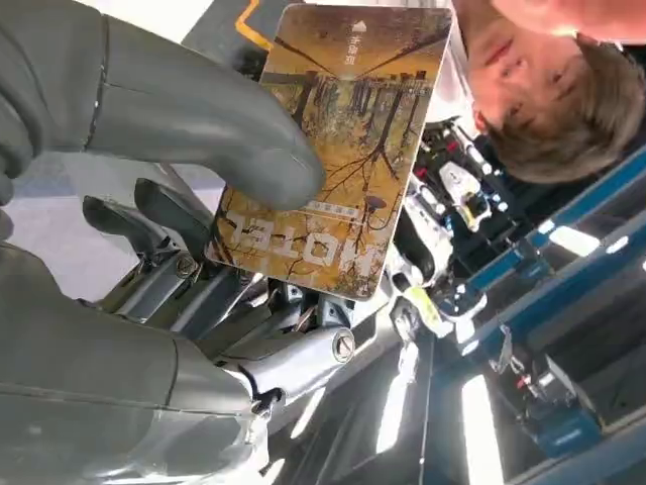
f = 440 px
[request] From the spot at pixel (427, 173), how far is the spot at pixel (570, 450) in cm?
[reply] 283 cm
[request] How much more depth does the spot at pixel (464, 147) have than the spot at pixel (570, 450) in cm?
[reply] 232 cm
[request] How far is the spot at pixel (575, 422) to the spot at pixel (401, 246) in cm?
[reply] 105 cm
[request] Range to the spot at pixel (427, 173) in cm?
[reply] 425 cm
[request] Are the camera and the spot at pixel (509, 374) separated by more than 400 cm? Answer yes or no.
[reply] no
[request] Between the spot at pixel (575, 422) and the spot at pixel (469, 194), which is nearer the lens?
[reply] the spot at pixel (575, 422)
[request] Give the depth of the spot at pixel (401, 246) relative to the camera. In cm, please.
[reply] 195 cm
